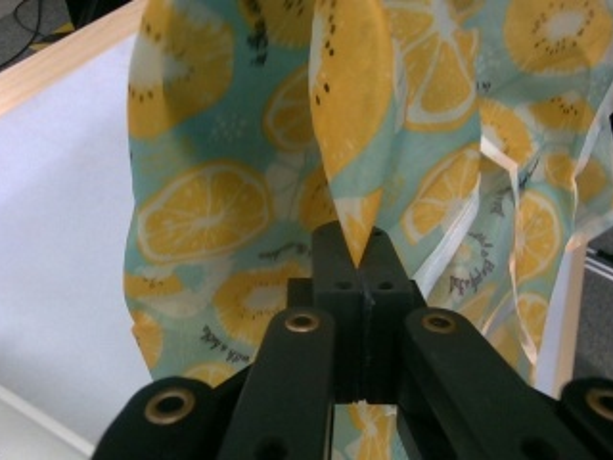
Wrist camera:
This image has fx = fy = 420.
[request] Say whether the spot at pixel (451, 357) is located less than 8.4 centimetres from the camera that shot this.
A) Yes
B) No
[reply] A)
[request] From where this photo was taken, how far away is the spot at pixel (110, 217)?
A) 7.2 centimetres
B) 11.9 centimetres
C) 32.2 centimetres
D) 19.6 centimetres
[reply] C)
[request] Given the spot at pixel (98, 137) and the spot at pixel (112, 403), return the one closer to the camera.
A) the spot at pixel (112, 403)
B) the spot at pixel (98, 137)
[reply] A)
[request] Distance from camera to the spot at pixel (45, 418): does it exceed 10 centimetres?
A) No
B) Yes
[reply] B)
